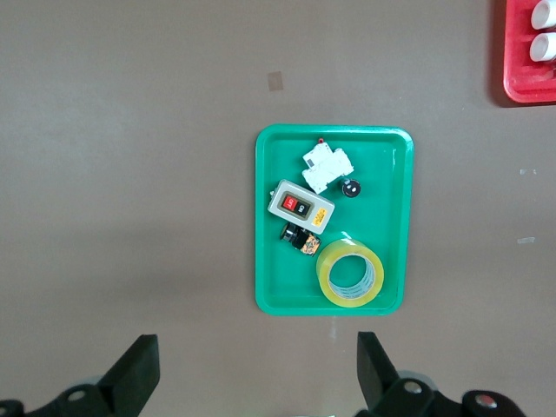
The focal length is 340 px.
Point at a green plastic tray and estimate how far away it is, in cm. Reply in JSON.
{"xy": [373, 217], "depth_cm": 60.1}
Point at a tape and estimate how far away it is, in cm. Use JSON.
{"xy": [356, 295], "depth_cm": 58.3}
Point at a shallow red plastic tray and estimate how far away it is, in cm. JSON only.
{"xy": [530, 82], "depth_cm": 56.8}
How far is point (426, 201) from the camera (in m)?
0.60
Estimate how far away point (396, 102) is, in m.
0.57
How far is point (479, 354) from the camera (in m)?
0.65
